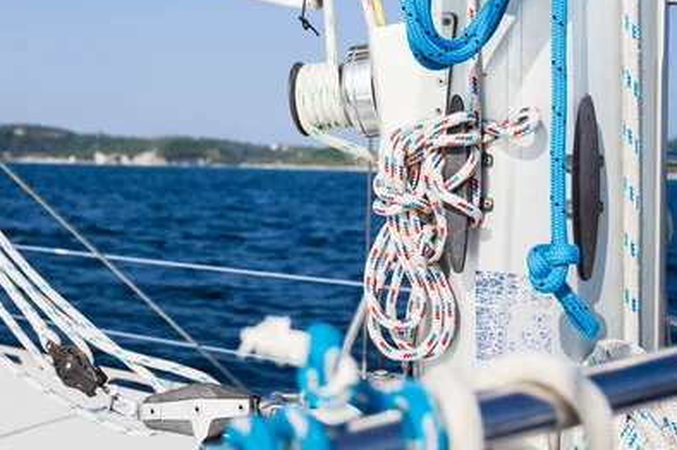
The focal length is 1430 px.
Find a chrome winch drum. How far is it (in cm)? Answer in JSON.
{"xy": [335, 91], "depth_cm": 260.2}
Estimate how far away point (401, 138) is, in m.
2.476
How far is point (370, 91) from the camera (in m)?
2.568
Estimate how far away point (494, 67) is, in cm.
245.5
